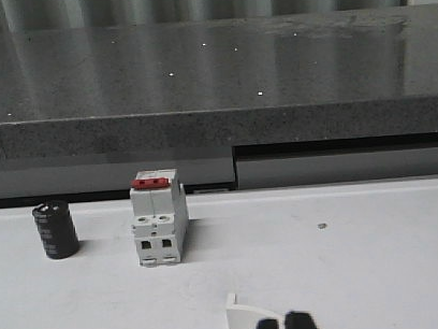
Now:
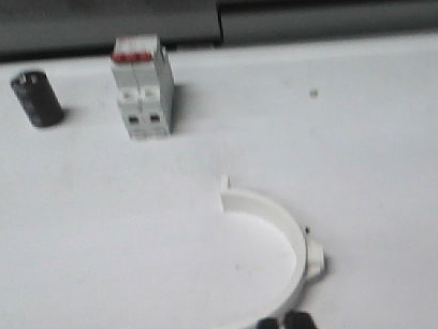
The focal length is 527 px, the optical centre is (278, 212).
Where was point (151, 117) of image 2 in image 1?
[163, 241]
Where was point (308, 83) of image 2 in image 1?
[317, 217]
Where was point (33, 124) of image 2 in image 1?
[49, 254]
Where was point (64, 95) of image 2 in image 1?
[83, 230]
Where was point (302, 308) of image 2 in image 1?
out of view
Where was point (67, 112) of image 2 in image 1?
[83, 244]
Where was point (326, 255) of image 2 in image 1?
out of view
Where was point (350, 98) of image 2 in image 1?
[359, 228]
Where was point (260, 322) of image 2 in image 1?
on the gripper
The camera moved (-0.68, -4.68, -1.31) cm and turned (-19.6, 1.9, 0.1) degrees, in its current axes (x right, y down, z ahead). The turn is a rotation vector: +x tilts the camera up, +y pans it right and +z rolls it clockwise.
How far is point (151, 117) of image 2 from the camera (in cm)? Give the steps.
Same point in image 1: (163, 241)
Lens distortion: small
Without the rotation = (163, 241) rotated by (19.6, -1.9, -0.1) degrees = (139, 56)
Shift in y = 56 − 117 = -61 px
Pixels from centre = 56 − 212 = -156 px
Depth = (focal length × move down − pixels from centre × move ahead) ÷ shift = (527 × (-4.68) − (-156) × (-1.31)) ÷ (-61) = (-2466.36 − 204.36) ÷ (-61) = -2670.72 ÷ (-61) = 43.8 cm
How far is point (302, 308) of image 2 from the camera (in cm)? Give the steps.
Same point in image 1: out of view, so can't triangulate
Estimated depth ≈ 34.5 cm
